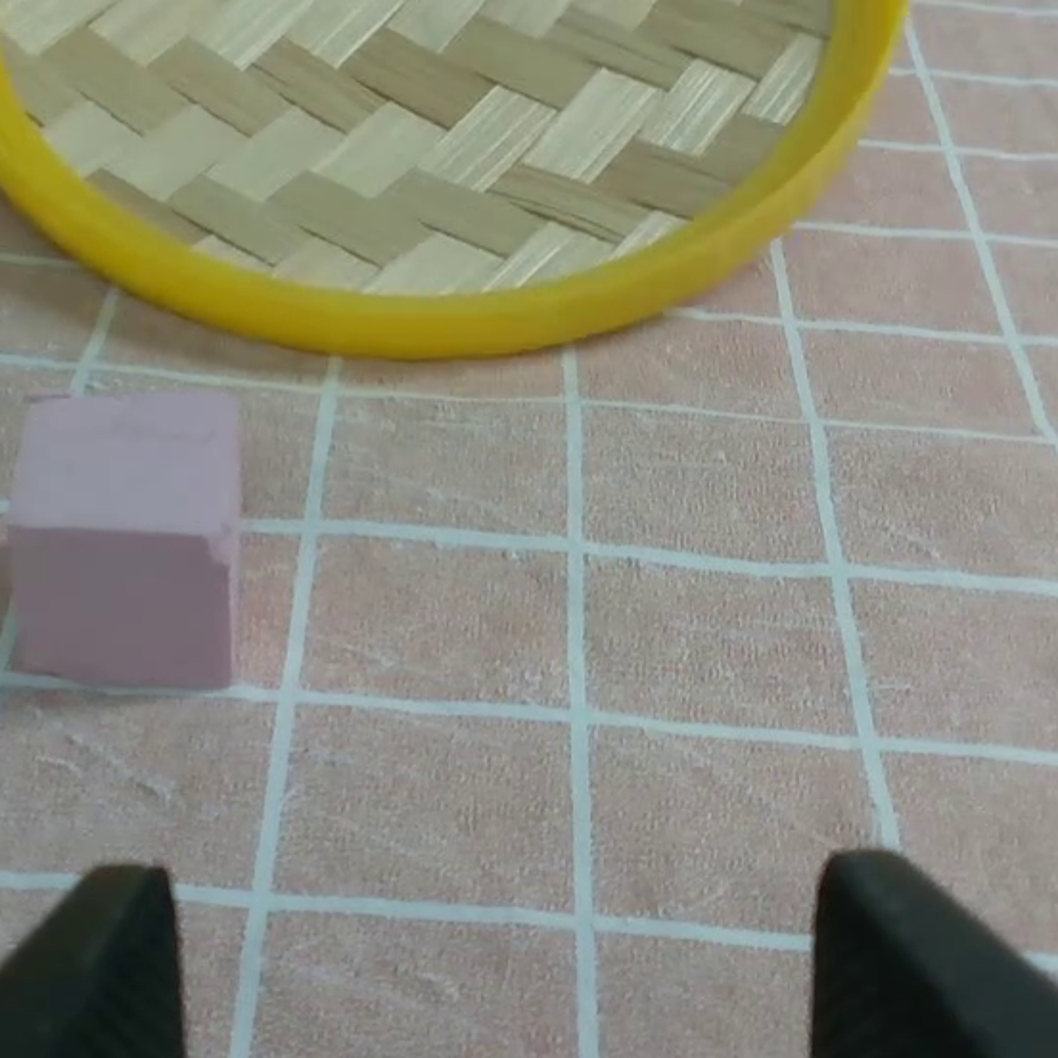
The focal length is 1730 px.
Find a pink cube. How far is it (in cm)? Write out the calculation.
Position in the image: (127, 470)
Edges: (124, 397), (124, 685)
Size in the image = 685 - 397 = 288 px
Real size ≈ 4.7 cm
Depth = focal length · real size / size in the image = 1730 · 4.7 / 288 = 28.2 cm
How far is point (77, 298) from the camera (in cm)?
36.3
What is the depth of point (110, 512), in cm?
26.6
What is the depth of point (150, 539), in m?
0.265
